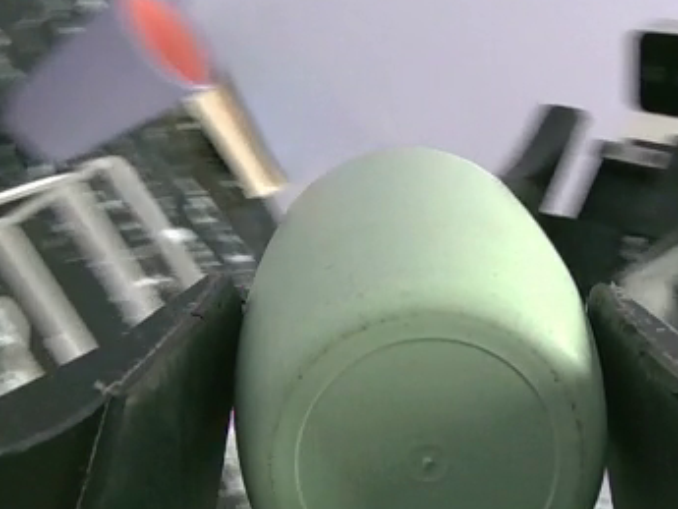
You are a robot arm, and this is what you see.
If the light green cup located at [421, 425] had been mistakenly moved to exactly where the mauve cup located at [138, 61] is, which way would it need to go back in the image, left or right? right
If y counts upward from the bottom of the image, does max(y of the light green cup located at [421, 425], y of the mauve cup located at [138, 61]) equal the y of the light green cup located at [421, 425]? no
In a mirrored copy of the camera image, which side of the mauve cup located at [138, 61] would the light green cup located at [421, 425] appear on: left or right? left
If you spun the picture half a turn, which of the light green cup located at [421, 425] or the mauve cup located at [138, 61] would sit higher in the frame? the light green cup
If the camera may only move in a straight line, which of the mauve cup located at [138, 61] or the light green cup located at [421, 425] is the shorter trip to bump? the light green cup
